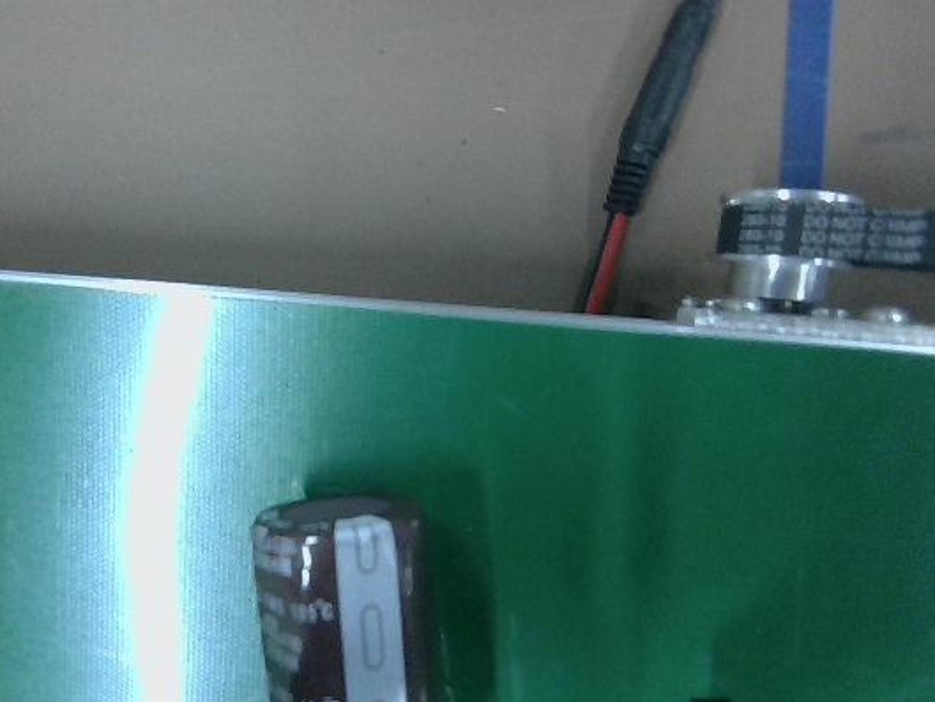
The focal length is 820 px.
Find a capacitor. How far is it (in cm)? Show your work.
Position in the image: (338, 566)
Endpoints: (267, 671), (425, 657)
Apparent size = √((425 - 267)² + (671 - 657)²) = 159 px
True size ≈ 2.9 cm
Distance from the camera = focal length × true size / apparent size = 820 × 2.9 / 159 = 15.0 cm
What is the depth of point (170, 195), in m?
0.223
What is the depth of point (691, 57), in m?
0.194
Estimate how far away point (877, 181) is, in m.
0.199
